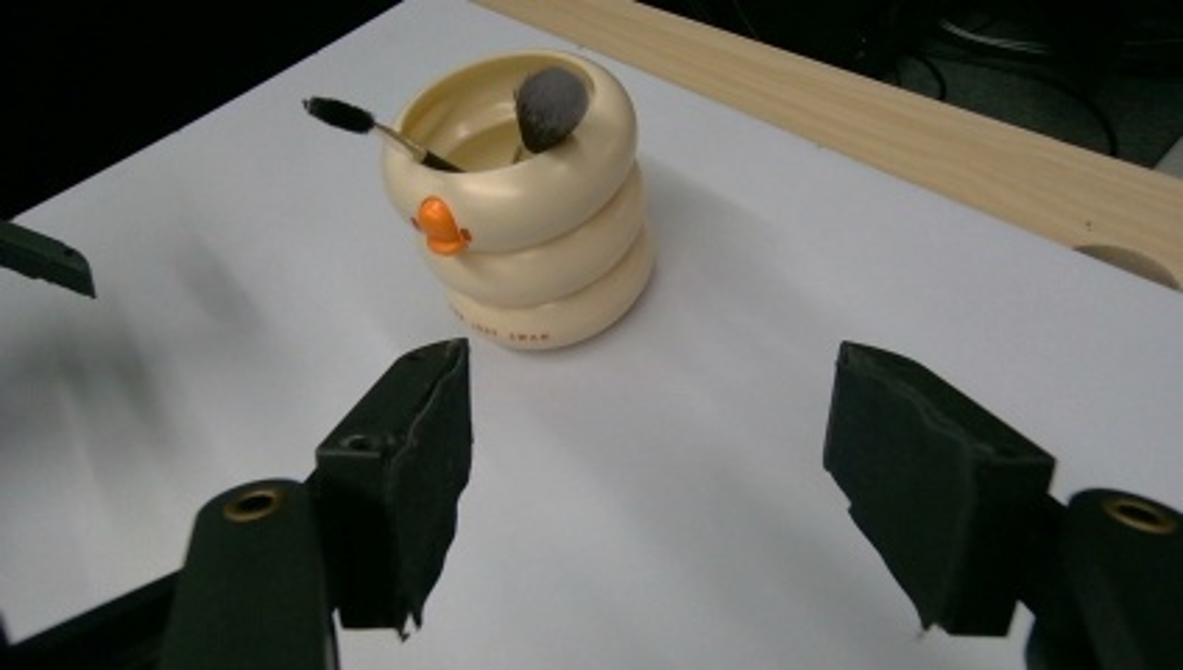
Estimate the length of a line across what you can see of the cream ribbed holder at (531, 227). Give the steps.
Actual span ~ 12.8 cm
Opposite edges: (469, 67), (600, 330)
Apparent span = sqrt((600 - 469)**2 + (330 - 67)**2) = 294 px
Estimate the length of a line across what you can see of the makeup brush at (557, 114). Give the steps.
Actual span ~ 2.0 cm
Opposite edges: (516, 113), (580, 116)
Apparent span = sqrt((580 - 516)**2 + (116 - 113)**2) = 64 px
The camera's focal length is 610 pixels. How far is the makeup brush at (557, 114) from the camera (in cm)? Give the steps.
Depth = focal length * actual span / apparent span = 610 * 2.0 / 64 = 19.1 cm
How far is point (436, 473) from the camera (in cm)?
8.0
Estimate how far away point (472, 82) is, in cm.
26.5
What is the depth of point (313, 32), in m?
0.55
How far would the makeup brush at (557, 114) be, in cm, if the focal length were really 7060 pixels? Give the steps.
Depth = focal length * actual span / apparent span = 7060 * 2.0 / 64 = 220.6 cm
